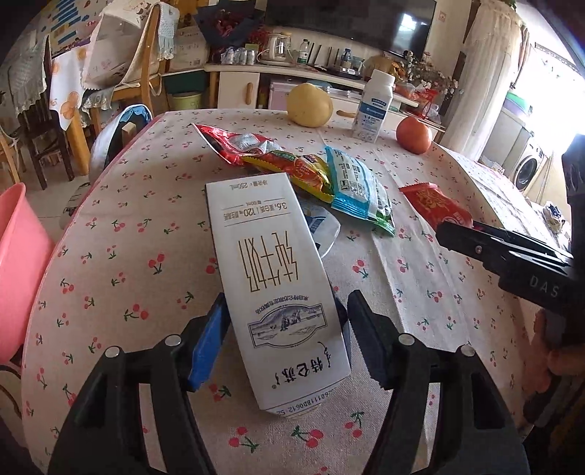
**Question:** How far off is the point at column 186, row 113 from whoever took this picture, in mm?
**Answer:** 357 mm

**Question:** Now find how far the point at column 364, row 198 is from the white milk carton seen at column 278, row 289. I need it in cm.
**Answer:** 12.8 cm

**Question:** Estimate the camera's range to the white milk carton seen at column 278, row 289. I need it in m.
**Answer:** 0.109 m

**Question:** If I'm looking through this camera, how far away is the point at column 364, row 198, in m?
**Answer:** 0.194 m

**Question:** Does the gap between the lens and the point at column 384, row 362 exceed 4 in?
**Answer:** nope

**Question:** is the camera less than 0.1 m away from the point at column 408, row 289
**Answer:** nope

